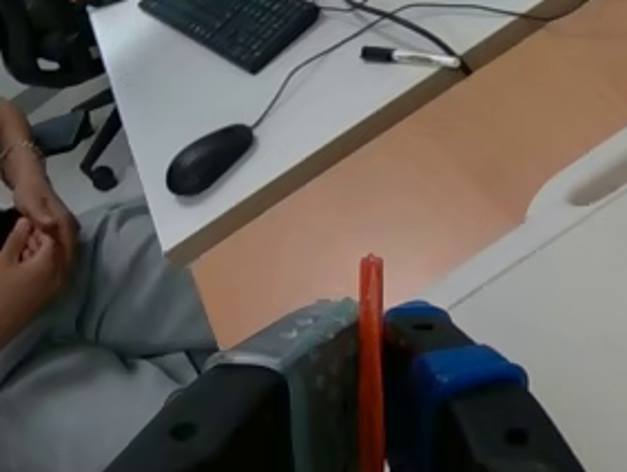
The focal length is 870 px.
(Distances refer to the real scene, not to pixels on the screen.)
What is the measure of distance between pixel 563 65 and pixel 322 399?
0.74 m

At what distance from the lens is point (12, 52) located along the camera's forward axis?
257.5cm

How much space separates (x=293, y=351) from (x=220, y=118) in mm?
931

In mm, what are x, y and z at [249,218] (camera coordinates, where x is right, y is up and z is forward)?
(-61, 16, 894)

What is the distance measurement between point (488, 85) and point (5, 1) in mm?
1923

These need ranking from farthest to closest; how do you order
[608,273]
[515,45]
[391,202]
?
1. [515,45]
2. [391,202]
3. [608,273]

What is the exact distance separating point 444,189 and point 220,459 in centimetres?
68.7

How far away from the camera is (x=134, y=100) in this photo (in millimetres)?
1176

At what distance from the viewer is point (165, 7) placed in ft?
4.28

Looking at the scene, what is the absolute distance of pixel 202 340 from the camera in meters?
1.13

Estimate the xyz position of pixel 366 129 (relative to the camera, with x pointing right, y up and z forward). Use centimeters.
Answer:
(5.4, 10.5, 87.6)

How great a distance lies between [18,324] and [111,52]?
44.8 centimetres

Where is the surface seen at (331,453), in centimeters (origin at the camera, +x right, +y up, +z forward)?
(0.2, -2.8, 11.3)

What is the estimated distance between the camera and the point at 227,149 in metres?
0.94

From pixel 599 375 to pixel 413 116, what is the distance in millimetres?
589

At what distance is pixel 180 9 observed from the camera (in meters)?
1.27

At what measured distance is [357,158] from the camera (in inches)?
33.84

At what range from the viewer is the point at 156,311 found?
1.14 m

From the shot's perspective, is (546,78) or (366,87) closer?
(546,78)

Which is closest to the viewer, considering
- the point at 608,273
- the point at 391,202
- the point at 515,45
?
the point at 608,273

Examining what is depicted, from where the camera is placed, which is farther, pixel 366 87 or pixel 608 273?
pixel 366 87

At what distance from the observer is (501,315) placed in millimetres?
334
